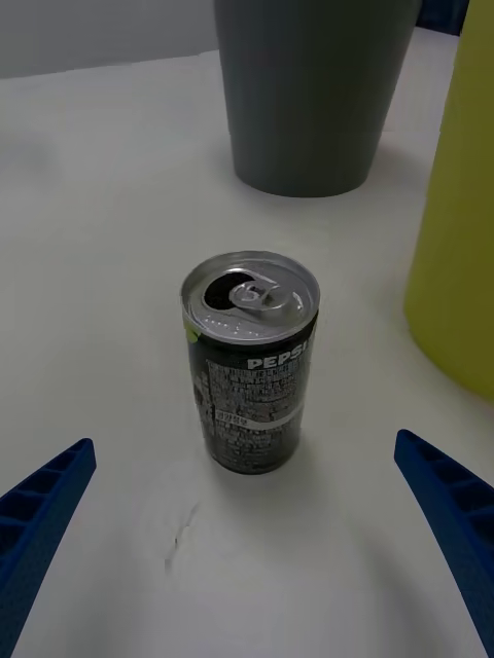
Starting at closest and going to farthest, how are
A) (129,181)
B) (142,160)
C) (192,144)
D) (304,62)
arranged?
(304,62), (129,181), (142,160), (192,144)

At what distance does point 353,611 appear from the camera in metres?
0.163

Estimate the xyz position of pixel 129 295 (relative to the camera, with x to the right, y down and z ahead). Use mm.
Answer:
(-85, -27, 303)

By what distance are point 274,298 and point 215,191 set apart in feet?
1.024

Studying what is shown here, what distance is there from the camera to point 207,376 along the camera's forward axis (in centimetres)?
15.8

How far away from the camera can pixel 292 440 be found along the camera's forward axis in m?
0.200

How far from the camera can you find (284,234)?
1.201 feet

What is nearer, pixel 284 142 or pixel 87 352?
pixel 87 352

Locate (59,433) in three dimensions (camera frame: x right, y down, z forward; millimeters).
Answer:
(-99, 55, 217)

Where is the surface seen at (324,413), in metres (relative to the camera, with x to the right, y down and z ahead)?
(0.047, 0.047, 0.232)

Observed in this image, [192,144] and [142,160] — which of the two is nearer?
[142,160]

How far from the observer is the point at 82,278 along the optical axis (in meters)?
0.316

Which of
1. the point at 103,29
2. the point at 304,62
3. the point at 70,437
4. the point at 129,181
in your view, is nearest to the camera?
the point at 70,437

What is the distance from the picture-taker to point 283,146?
1.256 feet

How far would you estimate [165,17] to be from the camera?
82.4 cm

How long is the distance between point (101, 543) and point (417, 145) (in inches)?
21.22

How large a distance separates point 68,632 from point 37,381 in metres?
0.135

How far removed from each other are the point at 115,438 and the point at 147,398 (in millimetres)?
30

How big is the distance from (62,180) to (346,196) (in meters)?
0.307

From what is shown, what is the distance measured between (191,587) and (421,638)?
0.093 m

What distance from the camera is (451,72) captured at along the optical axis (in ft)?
2.383

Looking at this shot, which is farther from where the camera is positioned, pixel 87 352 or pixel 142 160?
pixel 142 160

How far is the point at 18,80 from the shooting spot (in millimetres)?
730
